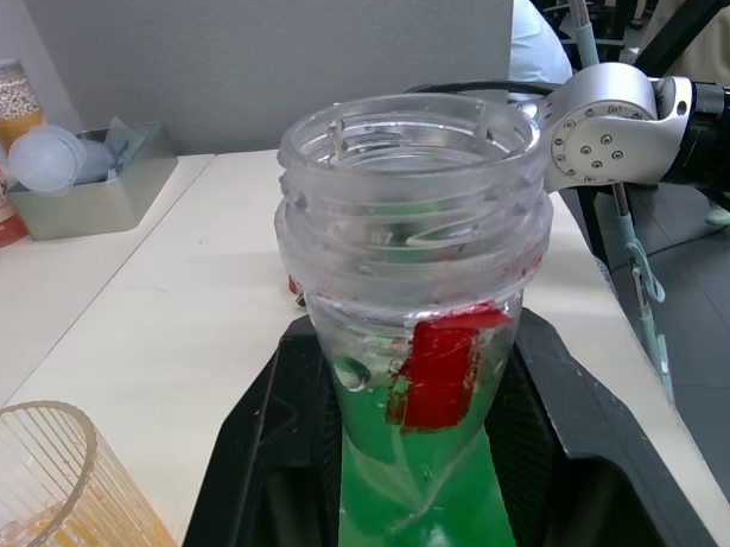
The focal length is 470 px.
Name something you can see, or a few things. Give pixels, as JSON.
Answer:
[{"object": "little orange liquid", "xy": [36, 491]}]

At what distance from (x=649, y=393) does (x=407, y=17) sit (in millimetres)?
477

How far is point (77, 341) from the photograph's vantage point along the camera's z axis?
0.346 m

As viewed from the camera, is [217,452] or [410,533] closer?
[217,452]

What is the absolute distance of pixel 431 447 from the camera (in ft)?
0.236

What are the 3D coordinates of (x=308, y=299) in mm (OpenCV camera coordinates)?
(-8, 4, 66)

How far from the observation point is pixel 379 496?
8.7 cm

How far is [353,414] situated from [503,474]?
0.025 m

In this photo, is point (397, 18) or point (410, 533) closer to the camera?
point (410, 533)

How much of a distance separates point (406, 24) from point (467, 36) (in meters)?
0.072

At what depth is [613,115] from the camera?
25.4 centimetres

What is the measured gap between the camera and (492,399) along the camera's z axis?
0.233 feet

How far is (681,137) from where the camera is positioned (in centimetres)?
25.2

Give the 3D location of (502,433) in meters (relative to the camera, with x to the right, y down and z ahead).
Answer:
(0.021, 0.024, 0.071)

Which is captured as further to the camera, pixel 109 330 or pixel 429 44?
pixel 429 44

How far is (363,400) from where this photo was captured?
68 mm

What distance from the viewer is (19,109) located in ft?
1.615

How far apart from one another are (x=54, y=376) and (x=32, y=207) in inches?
8.38
